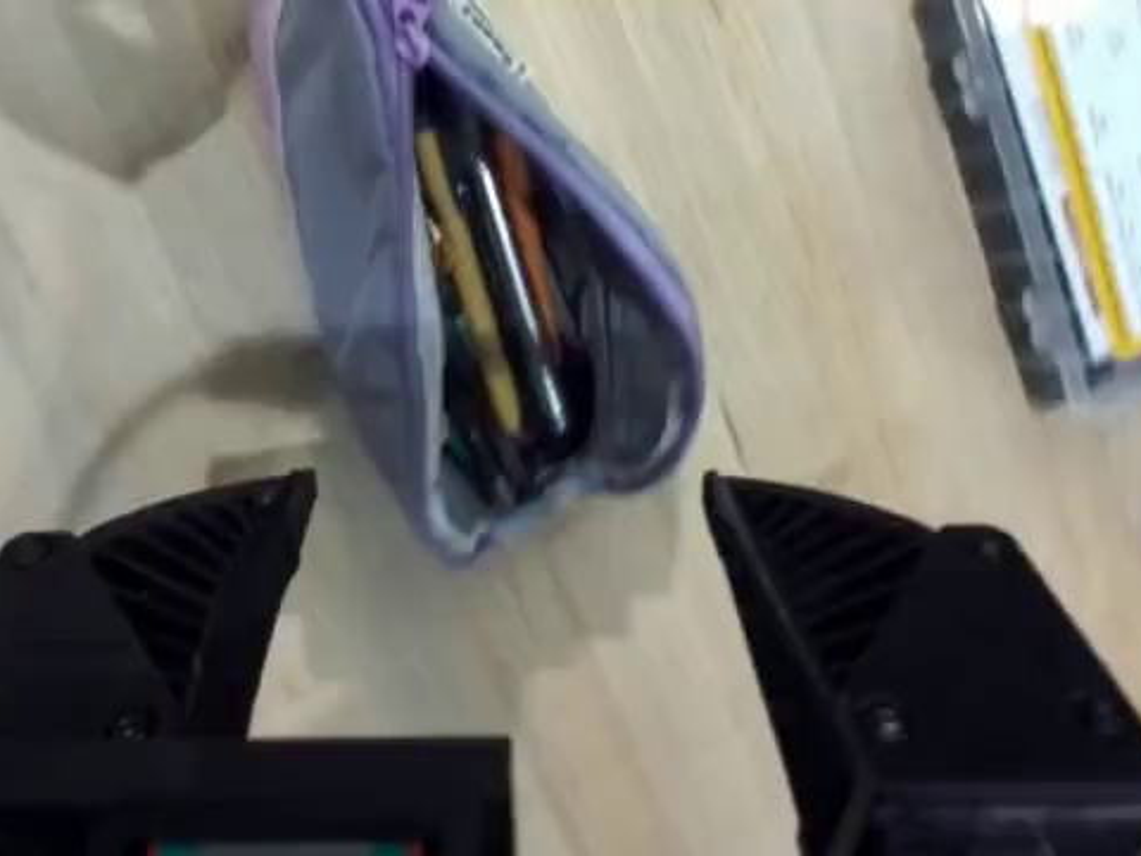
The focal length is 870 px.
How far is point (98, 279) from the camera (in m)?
0.318
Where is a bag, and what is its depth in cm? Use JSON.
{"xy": [376, 67], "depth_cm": 24.2}
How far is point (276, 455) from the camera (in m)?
0.336
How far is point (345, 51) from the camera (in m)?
0.248
